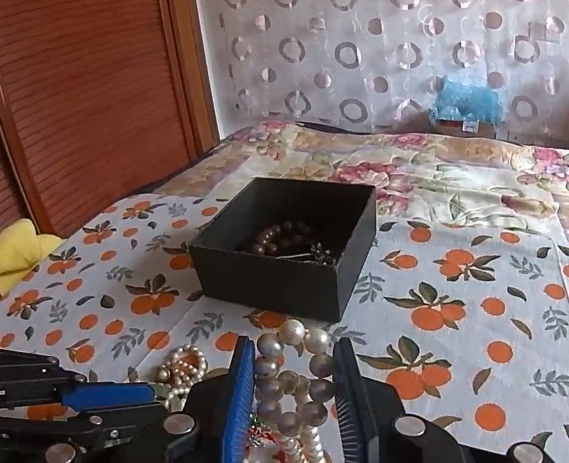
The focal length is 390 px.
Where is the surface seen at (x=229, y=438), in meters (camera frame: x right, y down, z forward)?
(-0.012, 0.043, 0.073)

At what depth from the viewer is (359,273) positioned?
0.338m

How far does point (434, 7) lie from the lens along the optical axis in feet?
5.428

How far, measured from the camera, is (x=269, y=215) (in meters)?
0.416

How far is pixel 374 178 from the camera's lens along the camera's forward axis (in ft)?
3.844

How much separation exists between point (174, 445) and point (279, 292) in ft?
0.774

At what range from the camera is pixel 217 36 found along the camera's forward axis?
2.178m

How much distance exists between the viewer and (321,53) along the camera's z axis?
2023 millimetres

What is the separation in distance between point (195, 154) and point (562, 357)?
1.454 m

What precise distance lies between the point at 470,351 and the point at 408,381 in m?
0.054

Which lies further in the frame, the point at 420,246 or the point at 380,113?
the point at 380,113

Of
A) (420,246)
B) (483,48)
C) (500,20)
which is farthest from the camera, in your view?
(483,48)

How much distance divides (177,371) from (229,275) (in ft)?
0.290

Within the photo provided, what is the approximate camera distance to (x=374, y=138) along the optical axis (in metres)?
1.418

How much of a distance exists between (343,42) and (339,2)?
227mm

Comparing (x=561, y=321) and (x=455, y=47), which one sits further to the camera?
(x=455, y=47)

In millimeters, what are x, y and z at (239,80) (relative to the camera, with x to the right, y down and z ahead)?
(-281, -937, 2295)

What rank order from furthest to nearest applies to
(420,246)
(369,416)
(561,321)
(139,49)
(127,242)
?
(139,49), (127,242), (420,246), (561,321), (369,416)

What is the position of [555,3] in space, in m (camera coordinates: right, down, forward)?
(1.306, -1.142, 1.329)

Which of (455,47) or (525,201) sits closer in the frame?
(525,201)

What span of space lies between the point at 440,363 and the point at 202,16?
2.448 meters

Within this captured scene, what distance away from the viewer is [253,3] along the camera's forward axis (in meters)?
1.994

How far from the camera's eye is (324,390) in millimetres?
107
